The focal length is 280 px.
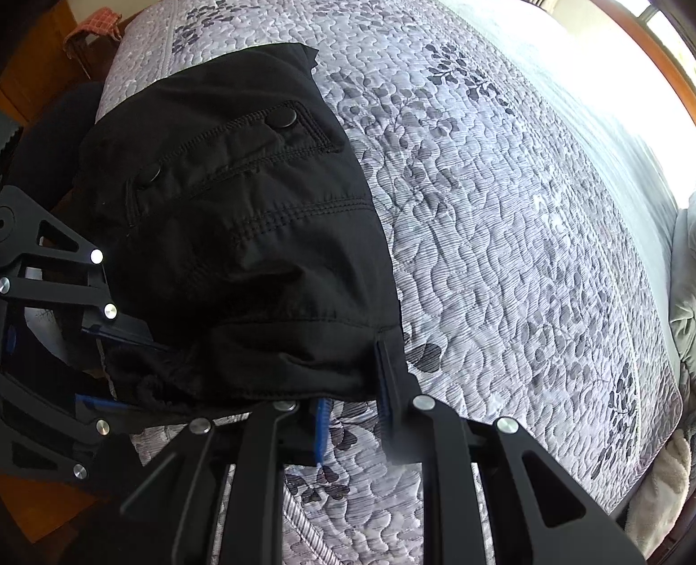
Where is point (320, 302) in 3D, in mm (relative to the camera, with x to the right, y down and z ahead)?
(-10, 7, 98)

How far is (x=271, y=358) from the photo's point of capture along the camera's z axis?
9.0 cm

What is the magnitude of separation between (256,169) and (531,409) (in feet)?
0.980

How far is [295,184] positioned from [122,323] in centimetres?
10.9

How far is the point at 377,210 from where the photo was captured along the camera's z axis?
9.02 inches

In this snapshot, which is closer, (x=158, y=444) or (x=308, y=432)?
(x=308, y=432)

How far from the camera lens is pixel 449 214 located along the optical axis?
0.770 feet

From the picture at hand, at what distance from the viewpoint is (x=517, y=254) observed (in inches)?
9.47

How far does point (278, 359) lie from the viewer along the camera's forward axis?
0.290 feet

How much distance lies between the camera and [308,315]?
9.6 centimetres

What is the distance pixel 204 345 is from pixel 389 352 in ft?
0.253

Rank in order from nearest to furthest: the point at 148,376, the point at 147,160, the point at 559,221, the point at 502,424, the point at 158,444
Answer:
the point at 502,424 < the point at 148,376 < the point at 147,160 < the point at 158,444 < the point at 559,221

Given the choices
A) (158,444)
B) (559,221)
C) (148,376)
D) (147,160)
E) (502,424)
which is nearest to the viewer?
(502,424)

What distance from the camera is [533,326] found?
8.87 inches

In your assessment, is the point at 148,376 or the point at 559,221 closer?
the point at 148,376

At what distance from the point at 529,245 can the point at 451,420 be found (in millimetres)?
256

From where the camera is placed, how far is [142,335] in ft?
0.348

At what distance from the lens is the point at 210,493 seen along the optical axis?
4.6 cm

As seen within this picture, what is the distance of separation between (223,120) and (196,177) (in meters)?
0.053

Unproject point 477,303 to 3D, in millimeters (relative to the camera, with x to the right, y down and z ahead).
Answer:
(112, 18, 220)

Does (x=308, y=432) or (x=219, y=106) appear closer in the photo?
(x=308, y=432)

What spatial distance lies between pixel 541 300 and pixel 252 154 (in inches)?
11.17

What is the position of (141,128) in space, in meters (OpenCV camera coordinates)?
(-0.152, -0.113, 0.135)
